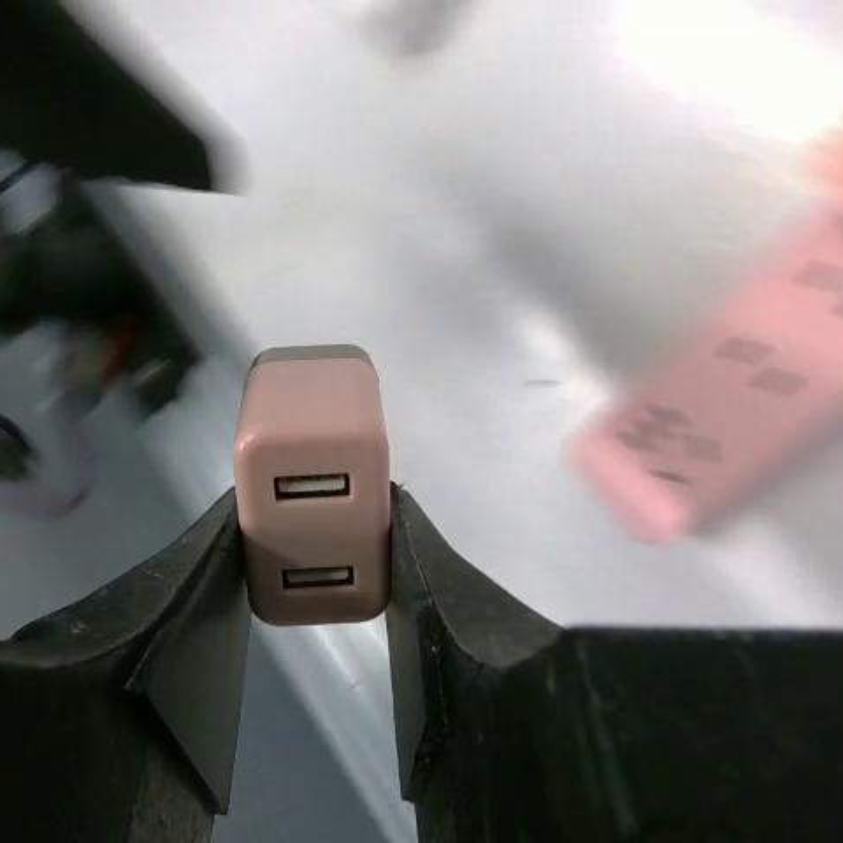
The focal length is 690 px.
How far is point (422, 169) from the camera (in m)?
0.308
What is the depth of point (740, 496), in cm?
23.0
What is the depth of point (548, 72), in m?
0.266
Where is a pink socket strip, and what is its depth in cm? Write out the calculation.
Location: (794, 352)
Edge pixels: (704, 329), (804, 444)
Size in pixels = √((804 − 704)² + (444 − 329)²) = 152 px
Real size ≈ 4.3 cm
Depth = focal length × real size ÷ size in pixels = 690 × 4.3 ÷ 152 = 19.5 cm
